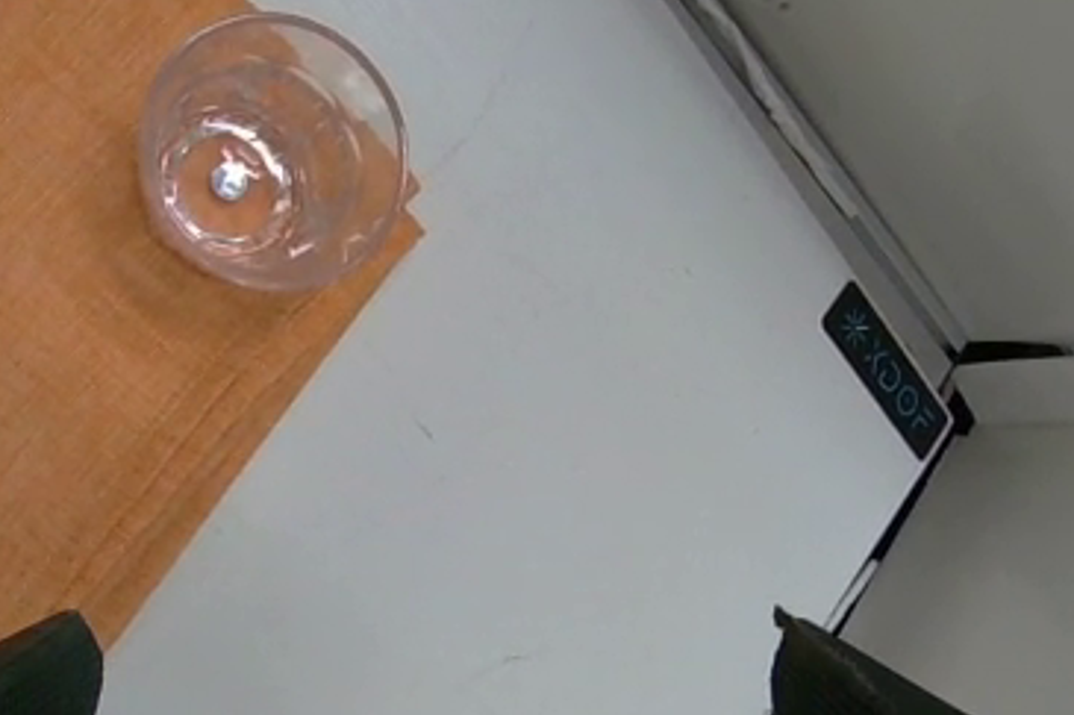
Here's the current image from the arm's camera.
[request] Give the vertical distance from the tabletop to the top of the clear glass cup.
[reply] 9.1 cm
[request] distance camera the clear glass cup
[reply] 43.6 cm
